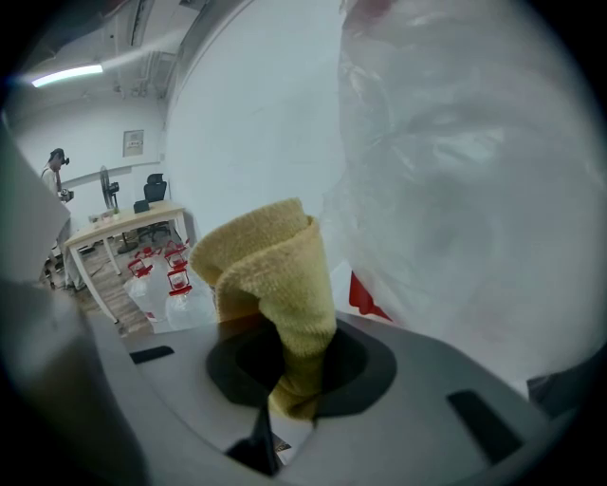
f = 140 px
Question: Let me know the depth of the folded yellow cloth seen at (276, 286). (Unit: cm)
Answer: 6.0 cm.

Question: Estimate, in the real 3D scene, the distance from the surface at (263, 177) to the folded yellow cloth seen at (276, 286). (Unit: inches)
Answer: 16.6 in.

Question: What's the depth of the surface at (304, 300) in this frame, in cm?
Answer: 6.5 cm.

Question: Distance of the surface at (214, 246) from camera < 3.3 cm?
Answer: No.

